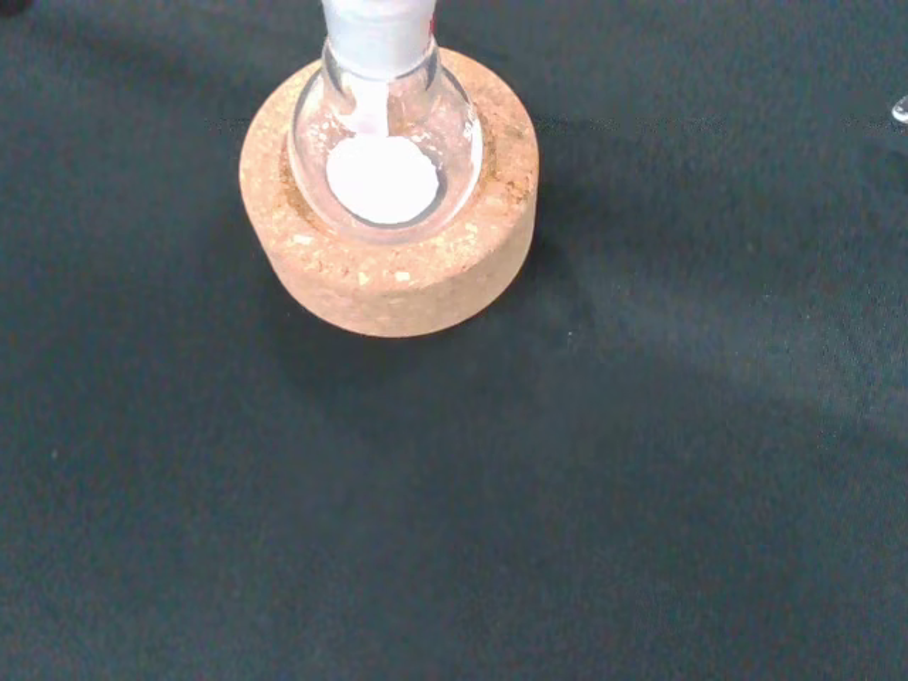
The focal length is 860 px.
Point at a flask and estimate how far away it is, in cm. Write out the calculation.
Location: (385, 172)
Edges: (292, 122), (480, 122)
Size in pixels = 480 − 292 = 188 px
True size ≈ 4.7 cm
Distance from the camera = focal length × true size / size in pixels = 860 × 4.7 / 188 = 21.5 cm
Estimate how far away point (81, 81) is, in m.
0.28
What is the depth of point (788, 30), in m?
0.28
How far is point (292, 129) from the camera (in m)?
0.22
